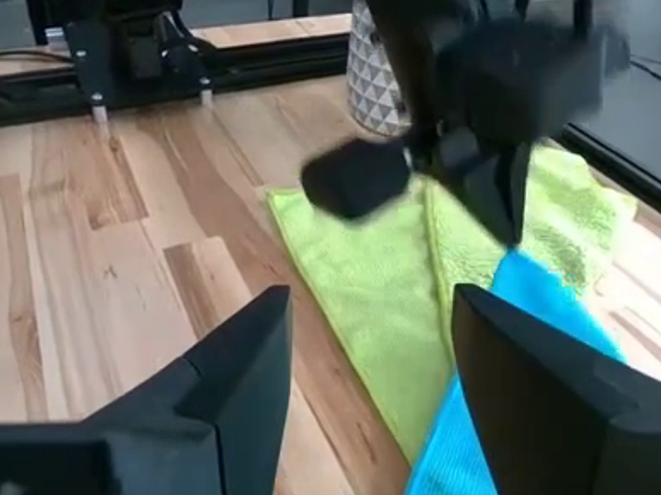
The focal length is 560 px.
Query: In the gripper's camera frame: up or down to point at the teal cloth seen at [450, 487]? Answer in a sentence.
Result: The answer is down.
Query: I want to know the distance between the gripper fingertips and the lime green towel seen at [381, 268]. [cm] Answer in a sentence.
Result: I'd put it at 30 cm.
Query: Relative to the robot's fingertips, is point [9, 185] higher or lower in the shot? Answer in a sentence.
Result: In the shot, point [9, 185] appears higher than the robot's fingertips.
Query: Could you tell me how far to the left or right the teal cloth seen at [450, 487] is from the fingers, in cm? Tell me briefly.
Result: Should be 5 cm right.
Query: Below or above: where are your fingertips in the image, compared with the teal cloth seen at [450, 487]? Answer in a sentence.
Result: In the image, the fingertips are above the teal cloth seen at [450, 487].
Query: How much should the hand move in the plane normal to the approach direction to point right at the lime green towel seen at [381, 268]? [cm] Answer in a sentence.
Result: It's 3 cm right and 13 cm down.
